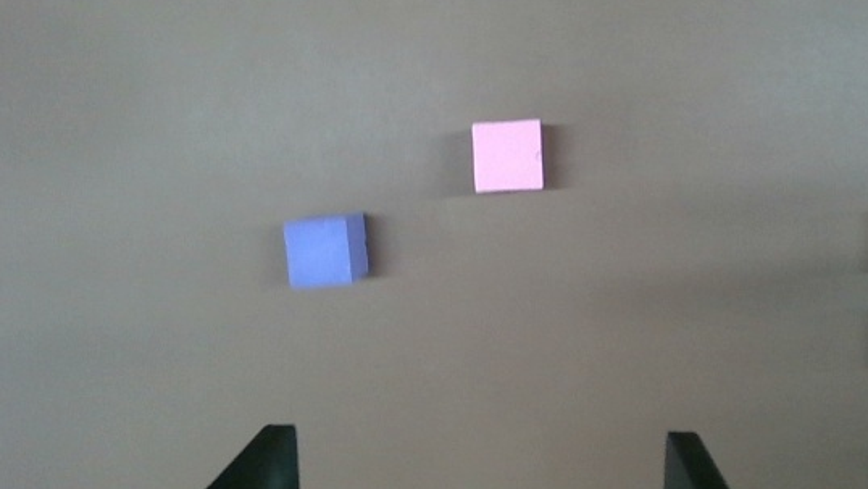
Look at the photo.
Question: If this photo were flipped left-to-right, would the loose pink block seen at (507, 157) appear to the left or right of the loose purple block seen at (325, 250)?
Answer: left

Question: Excluding the object nearer the left edge of the view, which one remains, the loose purple block seen at (325, 250) or the loose pink block seen at (507, 157)?
Answer: the loose pink block

